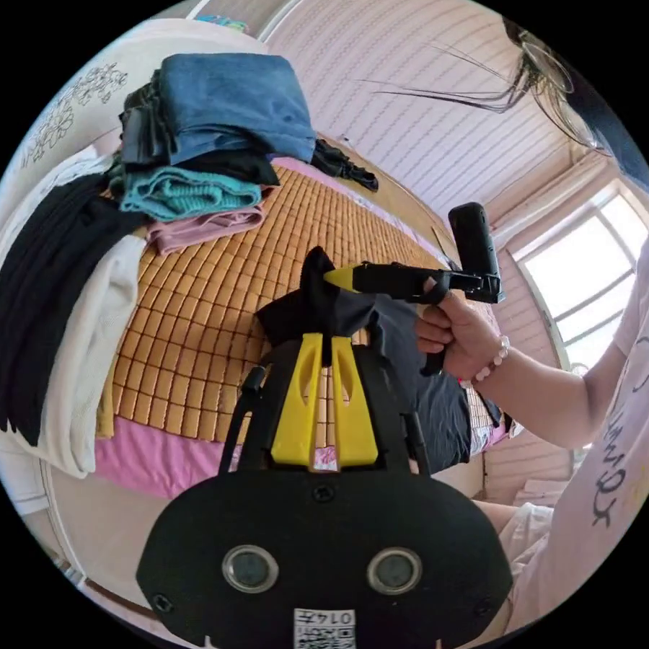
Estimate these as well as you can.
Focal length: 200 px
- Checking: how far is the bamboo mat at pixel 198,304 from my camera right now?
- 0.302 m
- I need to know if the black long sleeve at pixel 423,391 is closer than 0.25 m to the camera.
- no
- Depth of the point at 184,383 from the viewer?
- 0.248 m
